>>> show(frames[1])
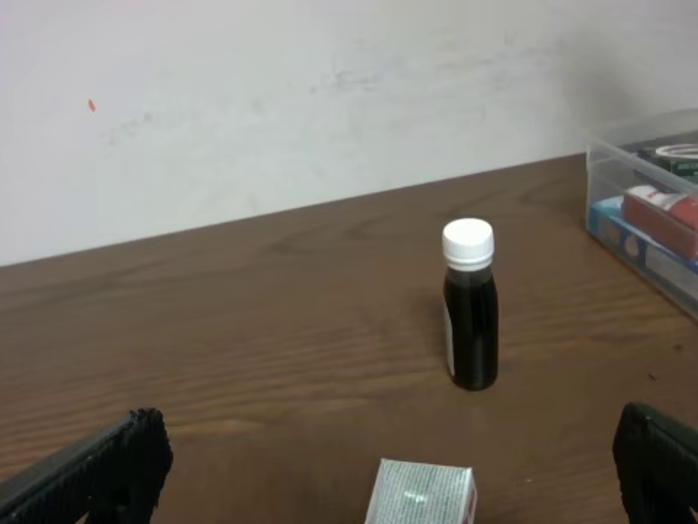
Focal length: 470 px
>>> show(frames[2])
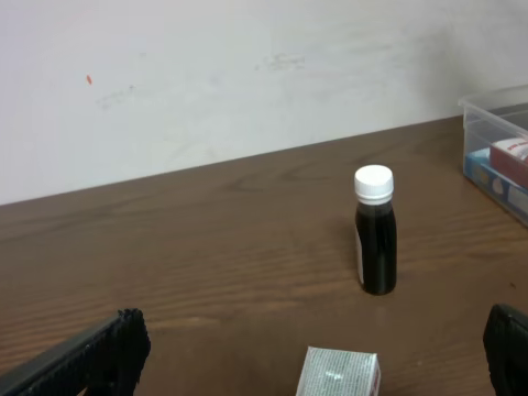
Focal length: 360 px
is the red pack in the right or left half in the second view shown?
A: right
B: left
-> A
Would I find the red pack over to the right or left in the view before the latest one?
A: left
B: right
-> B
